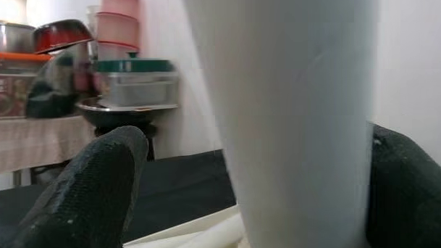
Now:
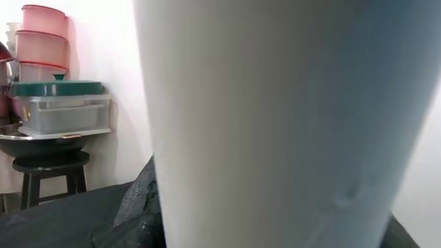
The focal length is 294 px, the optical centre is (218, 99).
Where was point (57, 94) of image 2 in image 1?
[131, 70]
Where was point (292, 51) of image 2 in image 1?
out of view
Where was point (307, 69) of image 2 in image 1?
out of view
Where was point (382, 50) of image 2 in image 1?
out of view
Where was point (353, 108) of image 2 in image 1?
out of view
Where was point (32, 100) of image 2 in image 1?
[110, 75]
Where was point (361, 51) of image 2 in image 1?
out of view
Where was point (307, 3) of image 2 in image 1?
out of view
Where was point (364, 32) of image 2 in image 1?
out of view
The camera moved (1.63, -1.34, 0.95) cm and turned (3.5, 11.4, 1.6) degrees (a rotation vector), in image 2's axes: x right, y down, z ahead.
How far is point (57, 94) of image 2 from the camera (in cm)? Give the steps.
Match in image 1: (131, 70)
Lens distortion: small
Corrected for the turn = (131, 70) rotated by (-3.5, -11.4, -1.6) degrees = (62, 90)
Disparity in x = 62 - 57 = 5 px, too small to triangulate
Depth by eye ≈ 98.1 cm
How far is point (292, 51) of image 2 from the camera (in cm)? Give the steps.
Match in image 1: out of view, so can't triangulate
Depth by eye ≈ 5.1 cm
